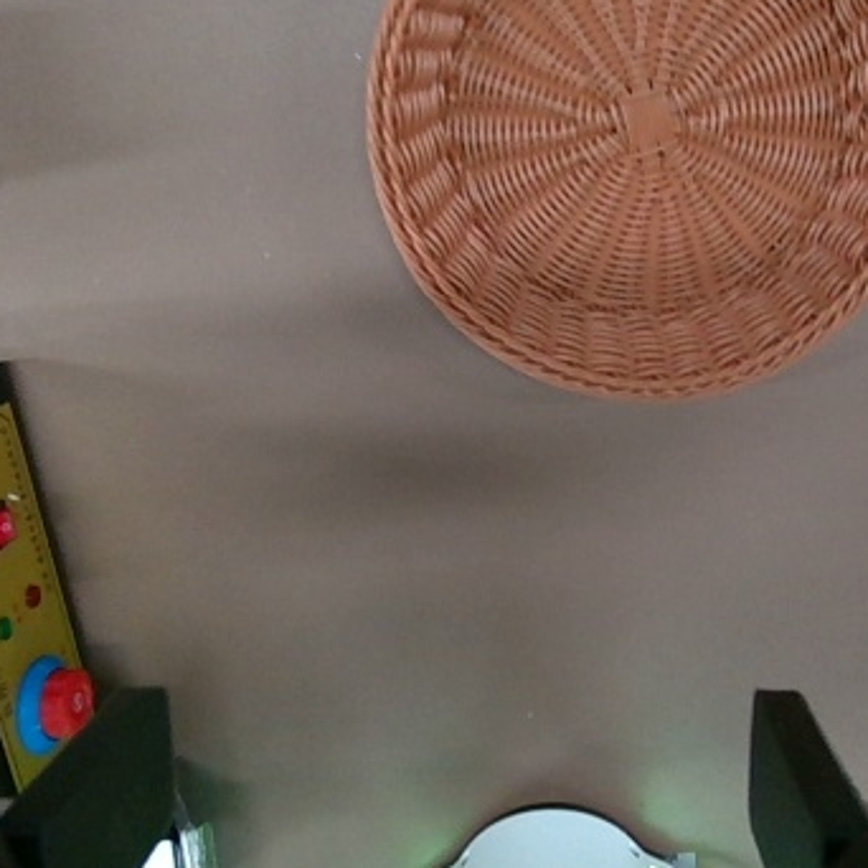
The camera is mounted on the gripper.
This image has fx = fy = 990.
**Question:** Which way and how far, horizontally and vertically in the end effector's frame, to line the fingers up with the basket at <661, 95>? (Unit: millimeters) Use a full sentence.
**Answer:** The alignment correction needed for the basket at <661, 95> in the tool frame is 78 millimeters right and 147 millimeters up.

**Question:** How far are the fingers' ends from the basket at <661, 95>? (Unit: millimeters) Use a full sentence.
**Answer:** The basket at <661, 95> is located 430 millimeters from the end effector's fingertips.

